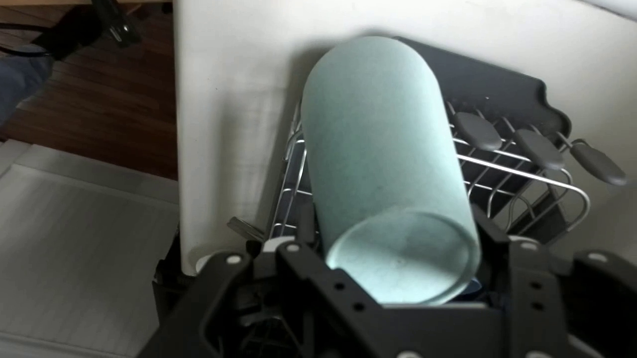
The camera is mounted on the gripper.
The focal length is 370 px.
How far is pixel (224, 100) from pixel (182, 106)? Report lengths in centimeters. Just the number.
6.1
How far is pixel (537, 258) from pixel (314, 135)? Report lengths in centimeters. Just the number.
10.2
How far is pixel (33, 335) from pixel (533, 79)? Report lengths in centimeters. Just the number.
183.6
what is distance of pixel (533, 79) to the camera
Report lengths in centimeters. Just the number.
38.9
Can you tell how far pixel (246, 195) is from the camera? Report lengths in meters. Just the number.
0.604
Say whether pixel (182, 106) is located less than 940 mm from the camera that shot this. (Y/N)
Y
